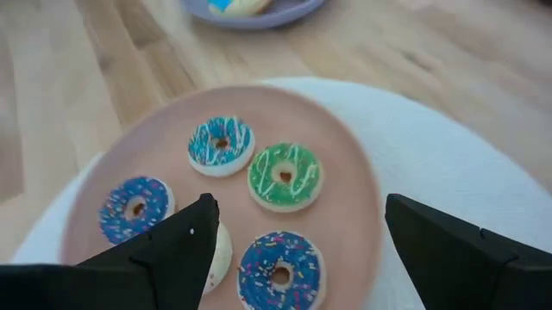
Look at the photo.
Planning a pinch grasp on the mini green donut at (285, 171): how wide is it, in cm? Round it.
5 centimeters
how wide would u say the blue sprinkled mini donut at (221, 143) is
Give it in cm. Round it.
5 centimeters
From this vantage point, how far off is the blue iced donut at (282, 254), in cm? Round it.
16 centimeters
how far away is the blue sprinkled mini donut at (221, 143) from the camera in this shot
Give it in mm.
199 millimeters
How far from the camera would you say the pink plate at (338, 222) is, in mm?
175 millimeters
